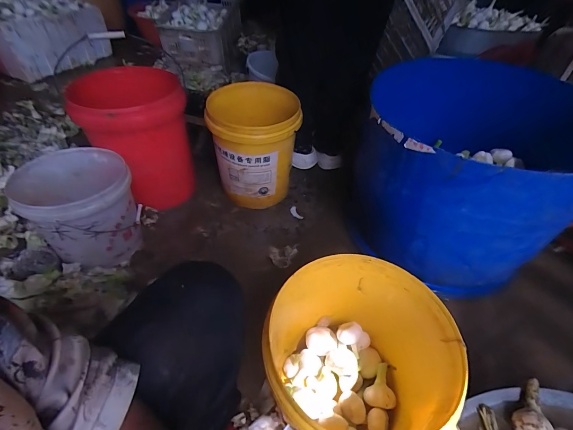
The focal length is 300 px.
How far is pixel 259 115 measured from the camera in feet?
3.67

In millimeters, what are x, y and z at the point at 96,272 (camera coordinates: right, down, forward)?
(-504, 151, 805)

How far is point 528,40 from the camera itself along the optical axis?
1.34m

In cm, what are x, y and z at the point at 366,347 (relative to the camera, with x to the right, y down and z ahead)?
(18.5, 30.6, 70.0)

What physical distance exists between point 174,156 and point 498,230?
845 millimetres

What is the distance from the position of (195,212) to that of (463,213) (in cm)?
83.0

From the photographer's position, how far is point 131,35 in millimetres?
2031

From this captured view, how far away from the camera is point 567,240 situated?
3.554ft

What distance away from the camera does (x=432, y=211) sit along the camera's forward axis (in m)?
0.69

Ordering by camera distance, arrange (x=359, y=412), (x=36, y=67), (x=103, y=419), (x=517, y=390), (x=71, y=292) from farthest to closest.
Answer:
(x=36, y=67) → (x=71, y=292) → (x=359, y=412) → (x=517, y=390) → (x=103, y=419)

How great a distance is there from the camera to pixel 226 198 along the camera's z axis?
3.700 ft

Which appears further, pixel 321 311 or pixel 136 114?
pixel 136 114

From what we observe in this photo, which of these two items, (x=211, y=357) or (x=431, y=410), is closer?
(x=211, y=357)

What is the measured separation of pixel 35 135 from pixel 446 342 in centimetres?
159.9

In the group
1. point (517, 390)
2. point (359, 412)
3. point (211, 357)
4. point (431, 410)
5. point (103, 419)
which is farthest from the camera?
point (359, 412)

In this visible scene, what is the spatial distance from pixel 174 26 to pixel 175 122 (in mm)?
1322

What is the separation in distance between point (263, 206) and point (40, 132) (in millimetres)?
1016

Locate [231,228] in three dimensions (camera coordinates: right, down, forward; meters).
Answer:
(-0.186, 0.045, 1.019)

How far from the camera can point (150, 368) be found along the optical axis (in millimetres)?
342

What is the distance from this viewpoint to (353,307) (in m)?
0.67

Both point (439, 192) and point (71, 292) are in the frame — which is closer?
point (439, 192)

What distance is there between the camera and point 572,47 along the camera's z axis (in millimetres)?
957

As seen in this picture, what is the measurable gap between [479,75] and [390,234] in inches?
22.33
